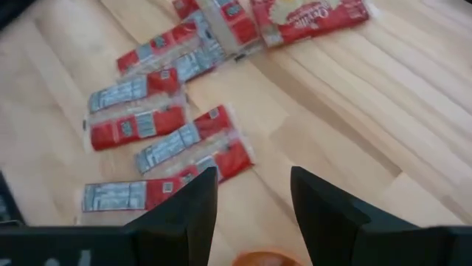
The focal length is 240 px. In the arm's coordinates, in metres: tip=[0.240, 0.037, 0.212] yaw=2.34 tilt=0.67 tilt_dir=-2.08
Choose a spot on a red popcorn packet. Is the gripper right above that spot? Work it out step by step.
Red popcorn packet: at (292, 21)
Spot straight below the gripper: (279, 192)
Gap right in the image ≈ 0.033 m
Gap up in the image ≈ 0.259 m
Image right, in the arm's axes = (cos(yaw), sin(yaw)) = (cos(2.34), sin(2.34)) = (-0.696, 0.718)
Image up, in the arm's axes = (-sin(yaw), cos(yaw)) = (-0.718, -0.696)
Move = gap right * image right + gap up * image up = 0.033 * (-0.696, 0.718) + 0.259 * (-0.718, -0.696) = (-0.209, -0.157) m
New position = tip + move = (0.240, 0.037) + (-0.209, -0.157) = (0.031, -0.120) m
Distance to move = sqrt((-0.209)^2 + (-0.157)^2) = 0.261 m
Lined up (within 0.02 m)? 0.261 >= 0.02, so no
